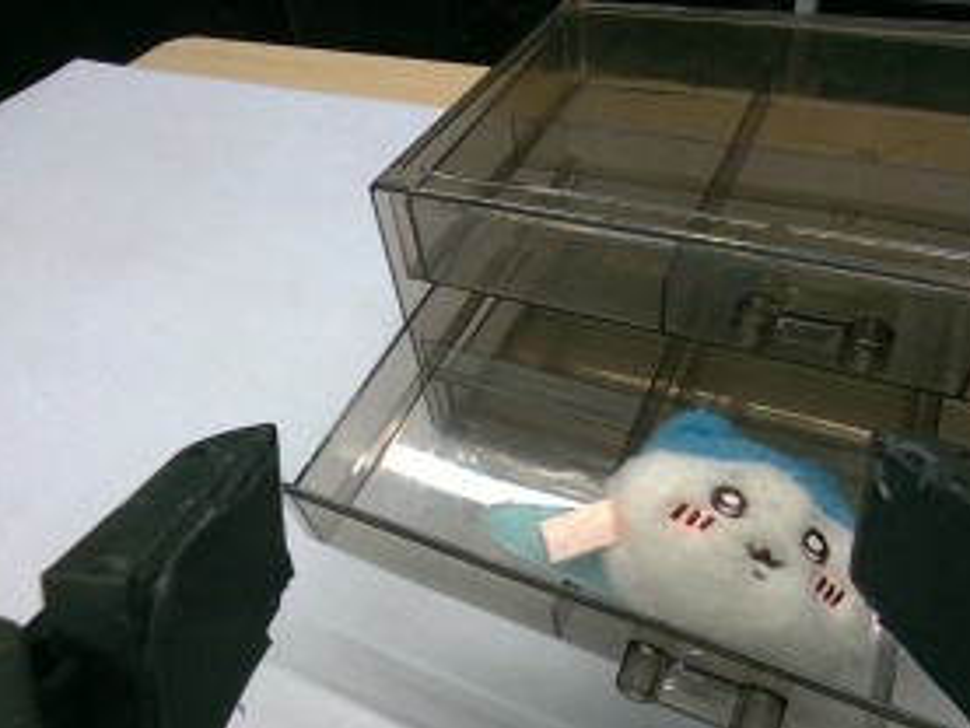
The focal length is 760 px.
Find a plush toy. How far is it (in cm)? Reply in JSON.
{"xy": [712, 537], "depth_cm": 16.0}
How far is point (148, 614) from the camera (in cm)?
6.4
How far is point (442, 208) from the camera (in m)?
0.199
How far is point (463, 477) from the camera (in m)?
0.256
